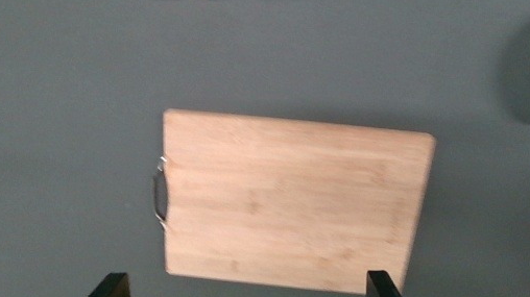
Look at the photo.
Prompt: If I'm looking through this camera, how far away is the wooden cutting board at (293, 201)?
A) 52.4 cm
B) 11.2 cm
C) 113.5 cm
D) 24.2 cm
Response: A

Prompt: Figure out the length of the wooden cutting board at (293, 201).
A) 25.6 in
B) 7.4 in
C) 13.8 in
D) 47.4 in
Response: C

